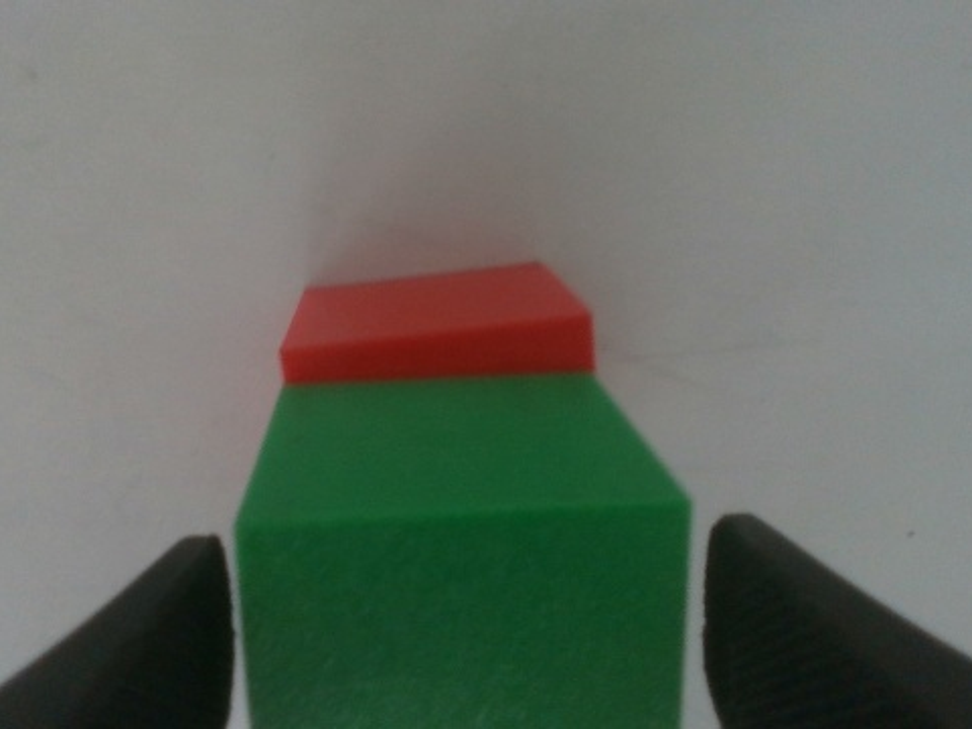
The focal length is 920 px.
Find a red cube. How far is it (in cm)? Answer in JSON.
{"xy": [434, 322], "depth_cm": 16.0}
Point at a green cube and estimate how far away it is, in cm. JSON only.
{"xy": [464, 547], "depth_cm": 9.6}
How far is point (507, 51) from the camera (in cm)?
18.0
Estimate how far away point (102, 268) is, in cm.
18.2
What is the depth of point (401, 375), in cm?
15.6
